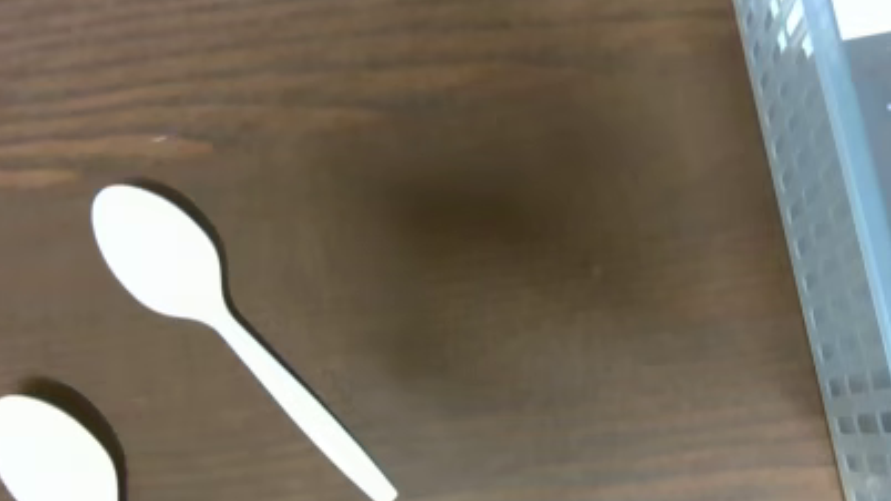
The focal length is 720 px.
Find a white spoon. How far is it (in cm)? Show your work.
Pixel: (154, 242)
Edges: (99, 193), (393, 488)
Span in pixels = sqrt((393 - 99)^2 + (488 - 193)^2) = 416 px
Actual span ≈ 17.4 cm
Distance = focal length * actual span / span in pixels = 720 * 17.4 / 416 = 30.1 cm
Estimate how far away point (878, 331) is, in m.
0.20
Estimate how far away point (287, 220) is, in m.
0.30
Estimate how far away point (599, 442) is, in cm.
27.9
